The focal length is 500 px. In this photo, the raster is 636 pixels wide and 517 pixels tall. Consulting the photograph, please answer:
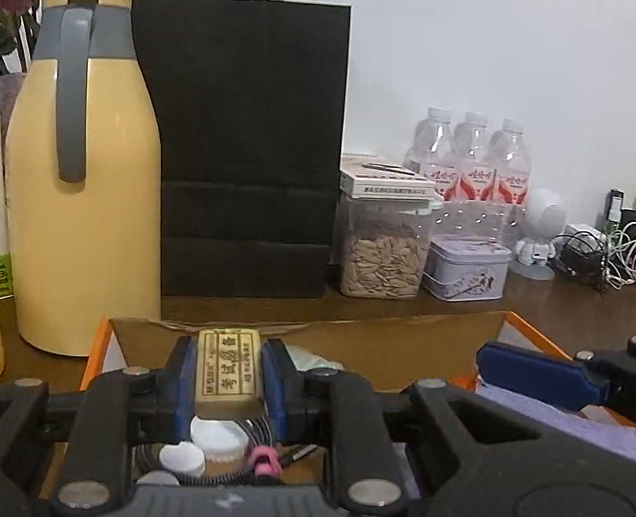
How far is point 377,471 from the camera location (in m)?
0.069

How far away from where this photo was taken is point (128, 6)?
0.353 metres

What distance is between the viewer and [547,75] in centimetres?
68.9

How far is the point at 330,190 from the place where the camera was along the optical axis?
21.18 inches

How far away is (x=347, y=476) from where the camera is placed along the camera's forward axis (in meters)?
0.067

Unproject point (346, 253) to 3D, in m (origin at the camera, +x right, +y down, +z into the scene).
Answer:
(0.033, -0.006, 0.573)

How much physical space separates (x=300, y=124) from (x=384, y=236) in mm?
158

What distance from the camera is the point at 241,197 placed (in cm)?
52.4

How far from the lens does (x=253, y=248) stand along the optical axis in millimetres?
541

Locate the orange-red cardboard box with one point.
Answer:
[516,338]

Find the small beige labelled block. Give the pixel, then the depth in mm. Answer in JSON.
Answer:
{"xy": [229, 371], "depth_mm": 130}

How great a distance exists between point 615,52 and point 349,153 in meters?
0.546

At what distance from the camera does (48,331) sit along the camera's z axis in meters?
0.373

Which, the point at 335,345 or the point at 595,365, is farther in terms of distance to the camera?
the point at 335,345

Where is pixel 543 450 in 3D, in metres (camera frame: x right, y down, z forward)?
(0.037, 0.031, 0.070)

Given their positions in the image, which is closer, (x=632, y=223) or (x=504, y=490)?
(x=504, y=490)

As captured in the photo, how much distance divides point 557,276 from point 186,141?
60.0 centimetres

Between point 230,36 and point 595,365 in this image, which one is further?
point 230,36

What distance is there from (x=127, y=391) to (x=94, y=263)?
12.18 inches
